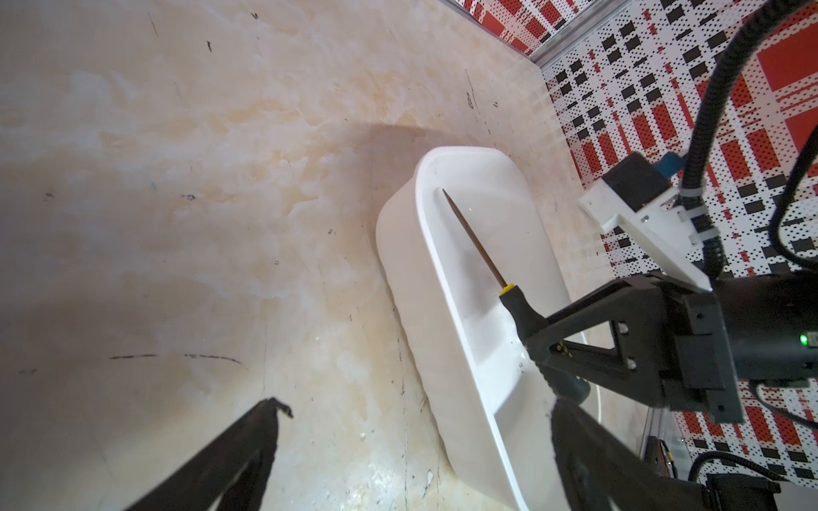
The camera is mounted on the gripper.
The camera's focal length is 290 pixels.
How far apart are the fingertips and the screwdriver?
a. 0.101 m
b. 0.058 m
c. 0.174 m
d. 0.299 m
c. 0.174 m
